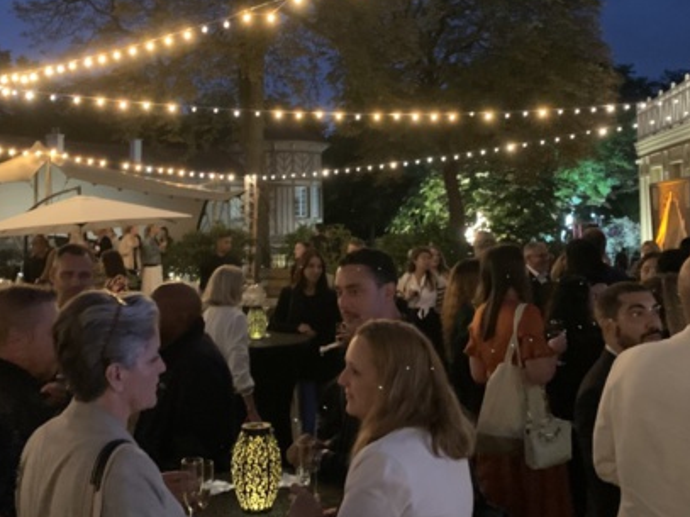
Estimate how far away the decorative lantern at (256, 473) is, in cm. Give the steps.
Edges: (255, 421), (255, 514)
Physical size ≈ 31.0 cm
Apparent size = 514 - 421 = 93 px
Focal length ≈ 970 px
Distance = focal length * physical size / apparent size = 970 * 31.0 / 93 = 323.3 cm
